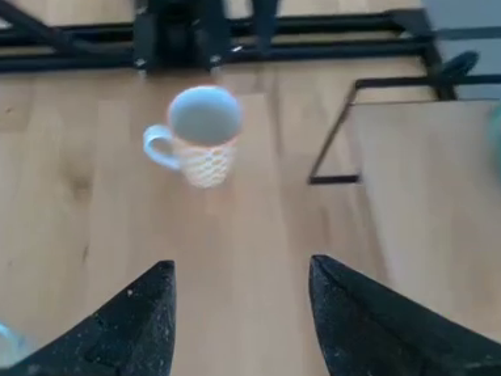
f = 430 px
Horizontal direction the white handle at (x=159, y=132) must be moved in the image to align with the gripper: right.
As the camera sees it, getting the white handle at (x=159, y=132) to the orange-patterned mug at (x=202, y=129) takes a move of 4.7 centimeters right, 0.7 centimeters up and 1.5 centimeters forward.
